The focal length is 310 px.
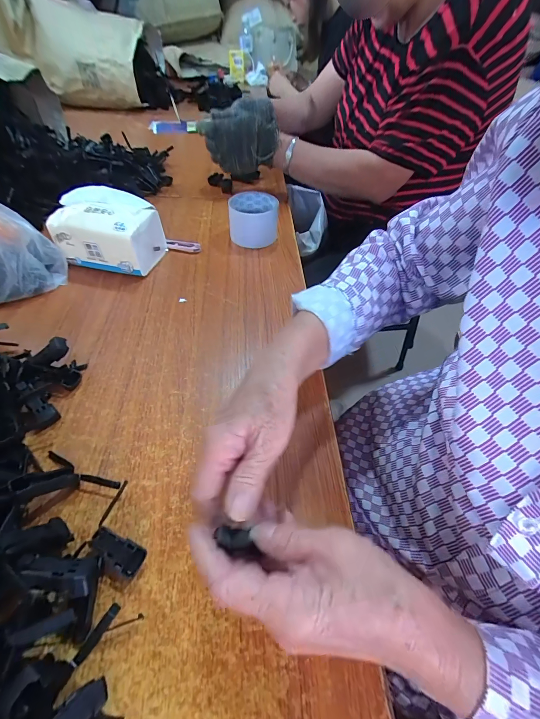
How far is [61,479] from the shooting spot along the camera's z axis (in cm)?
25.8

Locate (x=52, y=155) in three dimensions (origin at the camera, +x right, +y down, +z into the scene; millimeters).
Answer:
(-404, -379, 574)

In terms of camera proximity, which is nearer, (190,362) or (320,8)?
(190,362)

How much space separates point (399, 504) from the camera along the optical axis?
0.312 meters

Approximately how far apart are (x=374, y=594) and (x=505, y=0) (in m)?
0.770

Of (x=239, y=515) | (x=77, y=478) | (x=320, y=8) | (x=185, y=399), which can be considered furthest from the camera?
(x=320, y=8)

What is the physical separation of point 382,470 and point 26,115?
1.037 metres

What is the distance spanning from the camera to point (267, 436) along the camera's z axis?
0.721ft

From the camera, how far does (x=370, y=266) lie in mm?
309

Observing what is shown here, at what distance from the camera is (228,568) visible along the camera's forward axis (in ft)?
0.591

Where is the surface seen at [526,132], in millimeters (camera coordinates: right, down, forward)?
(152, -135, 183)

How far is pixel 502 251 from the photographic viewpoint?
19.7 centimetres

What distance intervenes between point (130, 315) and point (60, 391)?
0.434 ft

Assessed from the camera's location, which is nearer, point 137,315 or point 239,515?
point 239,515

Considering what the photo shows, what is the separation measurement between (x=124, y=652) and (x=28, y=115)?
3.353ft

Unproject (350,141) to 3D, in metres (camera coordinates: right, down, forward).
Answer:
(0.173, -0.467, 0.663)

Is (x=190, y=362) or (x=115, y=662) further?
(x=190, y=362)

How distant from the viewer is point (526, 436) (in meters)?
0.200

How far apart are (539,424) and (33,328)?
1.674 ft

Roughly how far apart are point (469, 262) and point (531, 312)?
92mm

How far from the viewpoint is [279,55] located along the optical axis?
132.9cm

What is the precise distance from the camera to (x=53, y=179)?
1.898 ft

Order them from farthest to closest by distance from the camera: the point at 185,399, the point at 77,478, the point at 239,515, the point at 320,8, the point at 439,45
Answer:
the point at 320,8 > the point at 439,45 > the point at 185,399 > the point at 77,478 > the point at 239,515
